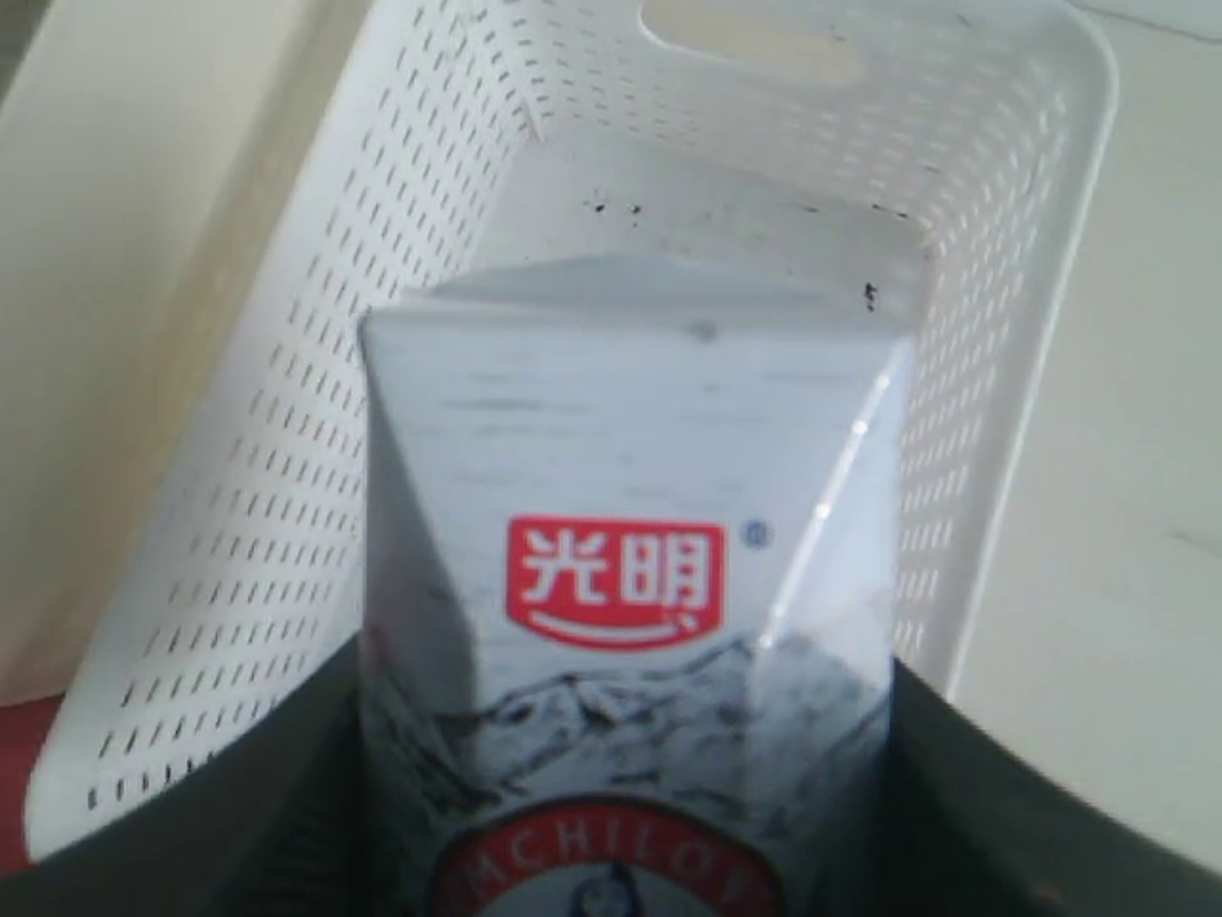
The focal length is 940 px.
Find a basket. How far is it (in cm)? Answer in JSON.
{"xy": [571, 209], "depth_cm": 27.4}
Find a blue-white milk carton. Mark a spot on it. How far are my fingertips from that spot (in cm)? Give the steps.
Where the fingertips would meet: pixel (619, 684), depth ≈ 12.0 cm
Blue-white milk carton: pixel (631, 629), depth ≈ 7.5 cm
Forward = object depth - fingertip depth = 7.5 - 12.0 = -4.5 cm
Right of the fingertips ≈ 0.0 cm
Down from the fingertips ≈ -1.7 cm
Distance = sqrt(forward^2 + right^2 + down^2) = sqrt((-4.5)^2 + 0.0^2 + (-1.7)^2) = 4.8 cm
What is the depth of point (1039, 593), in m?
0.247
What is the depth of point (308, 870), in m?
0.079
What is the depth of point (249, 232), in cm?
21.1
